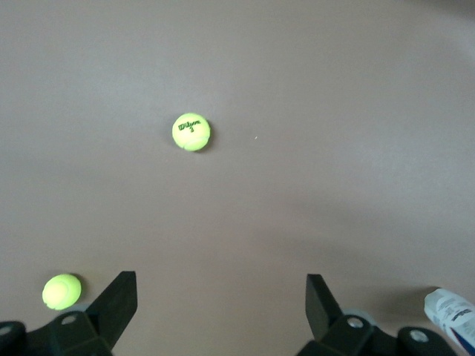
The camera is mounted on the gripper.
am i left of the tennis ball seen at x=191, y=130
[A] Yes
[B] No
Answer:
B
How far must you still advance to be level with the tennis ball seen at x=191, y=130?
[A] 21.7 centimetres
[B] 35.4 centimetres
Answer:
B
